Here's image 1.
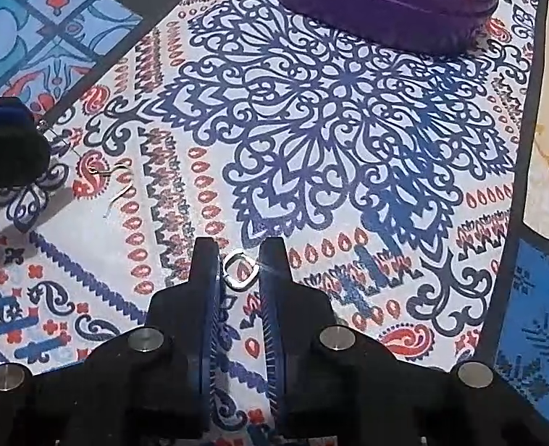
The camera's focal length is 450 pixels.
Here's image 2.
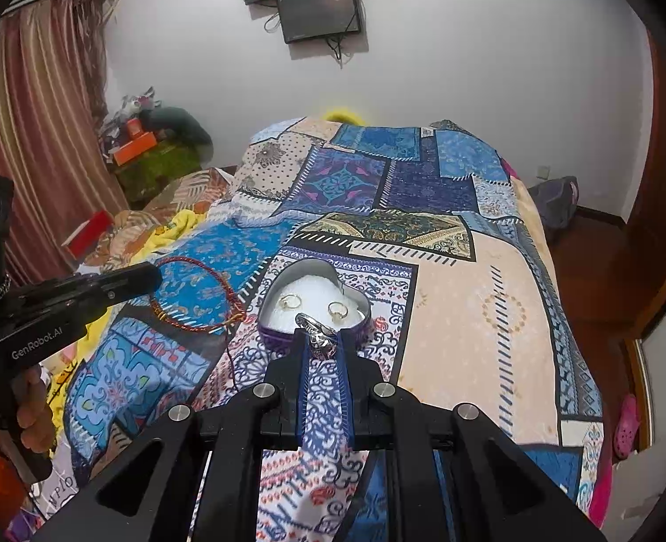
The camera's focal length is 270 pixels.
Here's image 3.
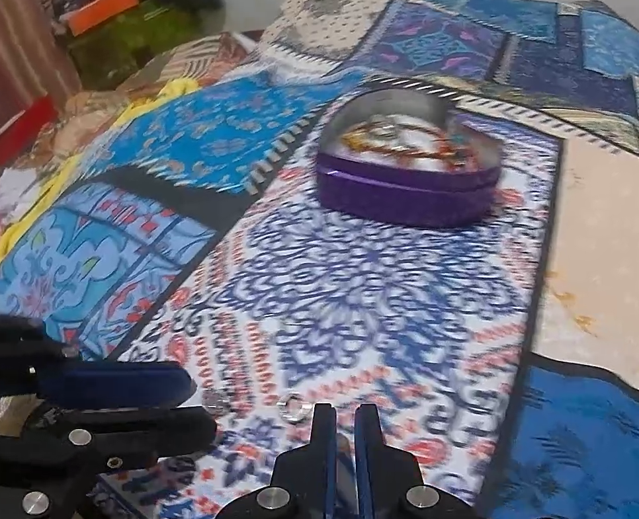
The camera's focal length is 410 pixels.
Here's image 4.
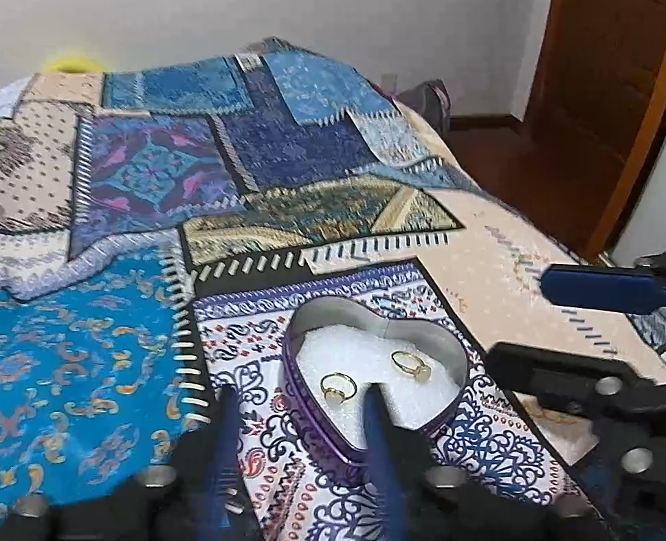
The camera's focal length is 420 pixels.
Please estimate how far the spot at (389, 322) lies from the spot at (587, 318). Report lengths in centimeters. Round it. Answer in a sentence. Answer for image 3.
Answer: The estimated distance from the spot at (587, 318) to the spot at (389, 322) is 9 cm.
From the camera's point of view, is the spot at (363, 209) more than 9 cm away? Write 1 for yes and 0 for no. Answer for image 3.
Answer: 1
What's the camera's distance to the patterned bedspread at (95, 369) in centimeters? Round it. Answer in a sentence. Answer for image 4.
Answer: The distance from the camera to the patterned bedspread at (95, 369) is 23 cm.
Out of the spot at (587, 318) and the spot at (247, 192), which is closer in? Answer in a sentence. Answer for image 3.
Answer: Out of the spot at (587, 318) and the spot at (247, 192), closest to the camera is the spot at (587, 318).
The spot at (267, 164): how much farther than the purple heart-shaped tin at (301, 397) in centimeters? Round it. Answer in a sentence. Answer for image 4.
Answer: Along the optical axis, the spot at (267, 164) lies beyond the purple heart-shaped tin at (301, 397) by 35 cm.
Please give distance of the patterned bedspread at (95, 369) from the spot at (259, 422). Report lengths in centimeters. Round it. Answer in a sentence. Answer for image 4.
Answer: distance from the patterned bedspread at (95, 369) to the spot at (259, 422) is roughly 11 cm
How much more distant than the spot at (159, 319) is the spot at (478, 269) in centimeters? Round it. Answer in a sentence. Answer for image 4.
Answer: The spot at (478, 269) is more remote from the camera than the spot at (159, 319) by 6 cm.
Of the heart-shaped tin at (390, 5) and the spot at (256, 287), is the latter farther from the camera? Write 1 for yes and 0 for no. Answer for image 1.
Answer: 0
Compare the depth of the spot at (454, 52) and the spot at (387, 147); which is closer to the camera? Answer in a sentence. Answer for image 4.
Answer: Of the spot at (387, 147) and the spot at (454, 52), the one nearer the lens is the spot at (387, 147).
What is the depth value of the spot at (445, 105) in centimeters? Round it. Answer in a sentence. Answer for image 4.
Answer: The range from the camera to the spot at (445, 105) is 153 cm.
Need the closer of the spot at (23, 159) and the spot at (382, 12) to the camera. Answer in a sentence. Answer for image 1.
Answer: For the spot at (23, 159) versus the spot at (382, 12), closer to the camera is the spot at (23, 159).
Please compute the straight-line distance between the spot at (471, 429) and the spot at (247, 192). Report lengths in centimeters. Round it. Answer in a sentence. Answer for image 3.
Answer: In the real scene, the spot at (471, 429) and the spot at (247, 192) are separated by 19 cm, point to point.
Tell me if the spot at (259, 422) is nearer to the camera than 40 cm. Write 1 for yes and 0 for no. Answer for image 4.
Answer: 1
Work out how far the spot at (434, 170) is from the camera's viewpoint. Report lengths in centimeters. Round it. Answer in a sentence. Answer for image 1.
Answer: Along the camera's viewing axis, the spot at (434, 170) is 14 cm out.
